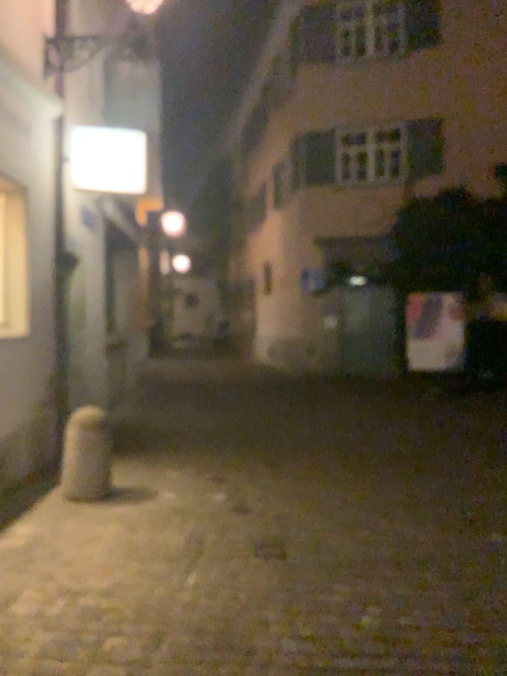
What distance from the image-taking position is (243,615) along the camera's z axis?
285cm

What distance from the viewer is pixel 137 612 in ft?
9.33

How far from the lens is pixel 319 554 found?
362cm

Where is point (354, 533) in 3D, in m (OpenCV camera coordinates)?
(0.70, 1.40, 4.00)

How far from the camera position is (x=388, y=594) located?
124 inches

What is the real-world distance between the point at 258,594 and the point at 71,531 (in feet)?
4.70

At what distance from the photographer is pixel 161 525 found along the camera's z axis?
13.1 ft

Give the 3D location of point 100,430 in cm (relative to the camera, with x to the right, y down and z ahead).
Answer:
(-120, 79, 458)

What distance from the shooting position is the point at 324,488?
16.4 feet

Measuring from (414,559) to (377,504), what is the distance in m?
1.03

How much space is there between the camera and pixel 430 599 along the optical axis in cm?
312

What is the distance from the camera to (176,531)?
391 centimetres

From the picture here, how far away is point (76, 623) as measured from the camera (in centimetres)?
274

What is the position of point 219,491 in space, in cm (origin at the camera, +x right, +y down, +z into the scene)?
(-28, 133, 481)
